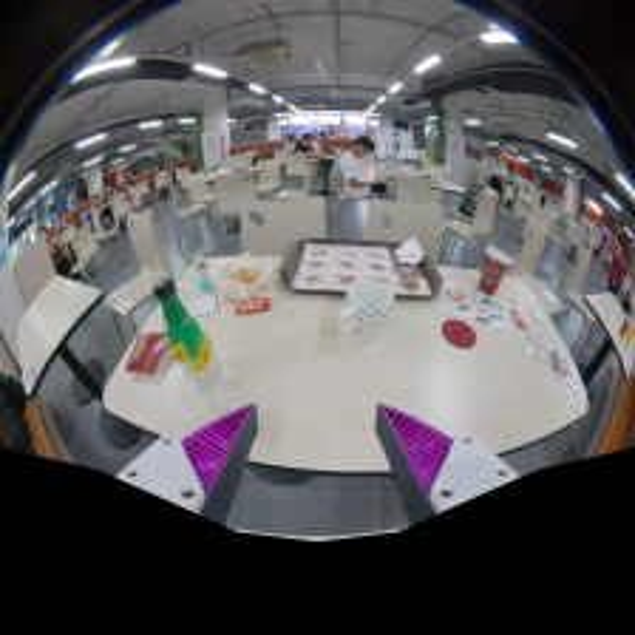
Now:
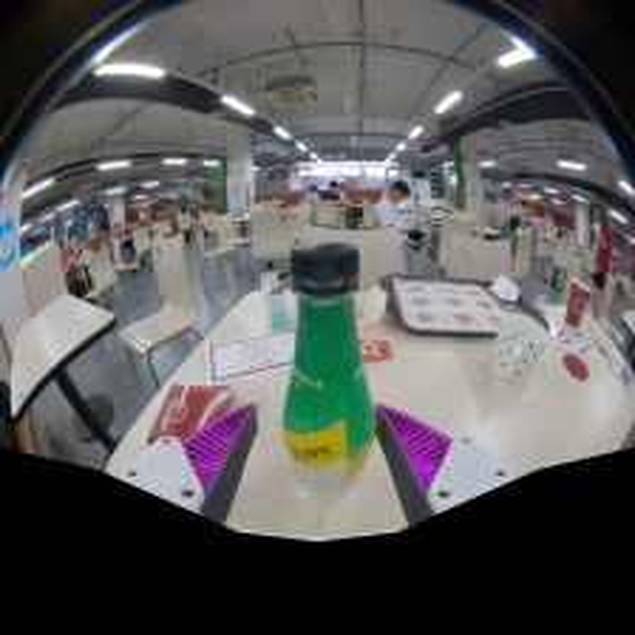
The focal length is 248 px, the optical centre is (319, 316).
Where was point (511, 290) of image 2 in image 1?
[415, 253]
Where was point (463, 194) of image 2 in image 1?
[443, 148]
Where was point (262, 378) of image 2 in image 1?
hidden
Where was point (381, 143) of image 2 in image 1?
[362, 94]
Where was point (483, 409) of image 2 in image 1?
[319, 352]
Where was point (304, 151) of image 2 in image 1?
[282, 103]
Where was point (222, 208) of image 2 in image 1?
[197, 163]
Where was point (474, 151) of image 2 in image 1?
[459, 109]
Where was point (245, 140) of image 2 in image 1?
[220, 97]
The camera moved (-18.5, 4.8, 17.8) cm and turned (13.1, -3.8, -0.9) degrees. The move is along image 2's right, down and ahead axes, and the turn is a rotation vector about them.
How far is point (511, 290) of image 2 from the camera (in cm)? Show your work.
In image 1: (415, 253)
Lens distortion: too large to triangulate
Depth by eye: about 51.7 cm
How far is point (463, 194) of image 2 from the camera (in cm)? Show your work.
In image 1: (443, 148)
Lens distortion: too large to triangulate
Depth by eye: about 525.5 cm
